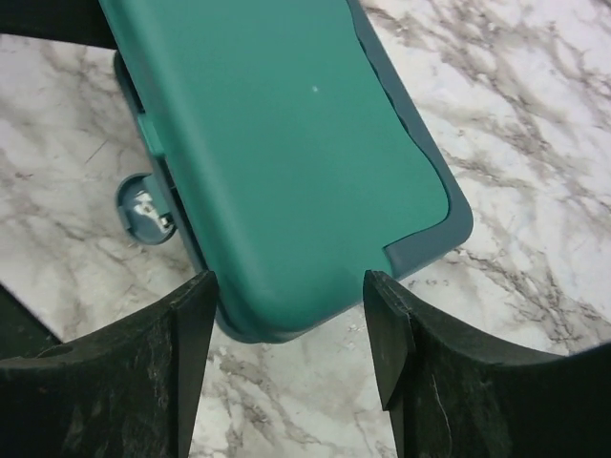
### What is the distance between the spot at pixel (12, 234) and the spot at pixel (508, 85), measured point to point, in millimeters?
About 534 millimeters.

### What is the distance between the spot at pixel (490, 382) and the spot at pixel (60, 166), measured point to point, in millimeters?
About 399 millimeters.

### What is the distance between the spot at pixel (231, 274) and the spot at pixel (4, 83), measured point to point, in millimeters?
About 366 millimeters.

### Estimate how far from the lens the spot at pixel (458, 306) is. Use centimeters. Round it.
Around 37 centimeters.

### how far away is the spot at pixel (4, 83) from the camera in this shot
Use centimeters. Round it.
The camera is 36 centimeters from the spot at pixel (4, 83).

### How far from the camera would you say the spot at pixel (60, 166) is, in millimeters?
That's 347 millimeters.

